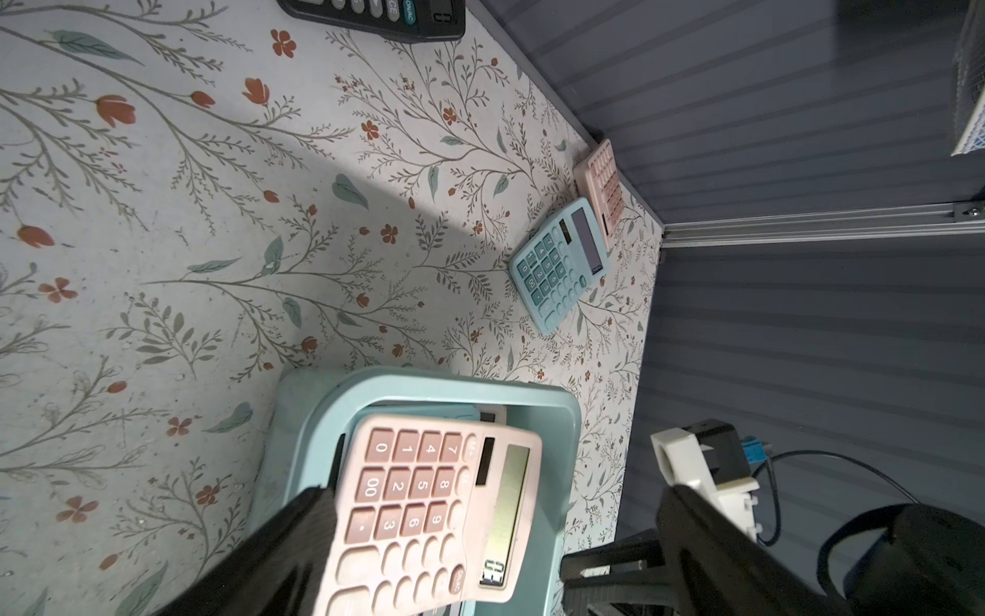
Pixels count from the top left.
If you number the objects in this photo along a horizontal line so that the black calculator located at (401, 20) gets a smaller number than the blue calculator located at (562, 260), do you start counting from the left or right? Left
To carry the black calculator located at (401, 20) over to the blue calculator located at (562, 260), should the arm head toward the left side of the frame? No
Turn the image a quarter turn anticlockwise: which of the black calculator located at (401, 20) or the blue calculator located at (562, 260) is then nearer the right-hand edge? The blue calculator
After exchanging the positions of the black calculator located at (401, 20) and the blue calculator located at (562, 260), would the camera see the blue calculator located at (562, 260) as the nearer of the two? Yes
